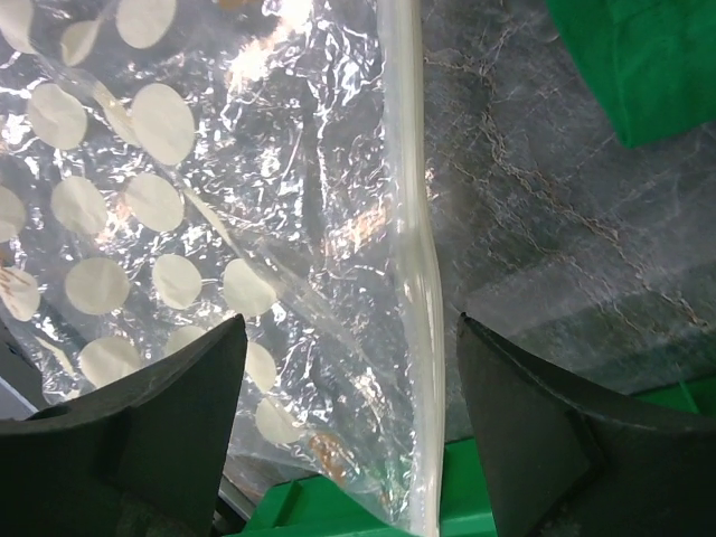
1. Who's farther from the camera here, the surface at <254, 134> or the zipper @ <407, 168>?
The surface at <254, 134> is the farther one.
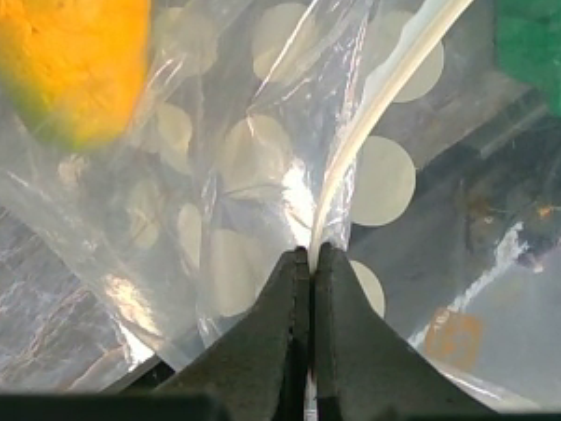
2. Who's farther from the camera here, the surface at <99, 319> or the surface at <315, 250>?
The surface at <99, 319> is the farther one.
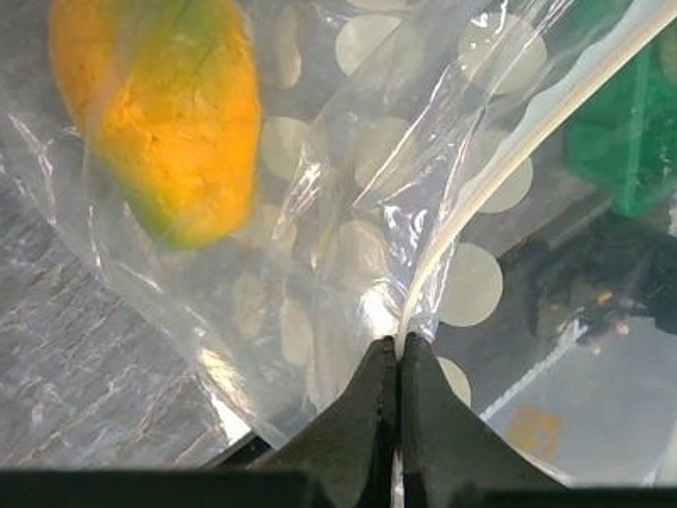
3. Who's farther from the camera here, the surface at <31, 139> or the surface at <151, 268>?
The surface at <151, 268> is the farther one.
